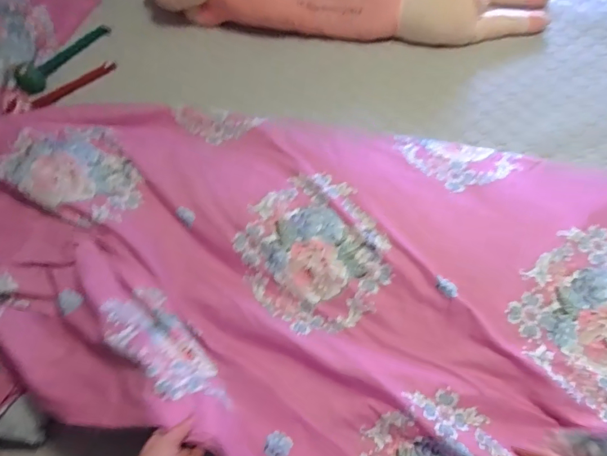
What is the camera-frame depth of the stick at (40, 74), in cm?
126.0
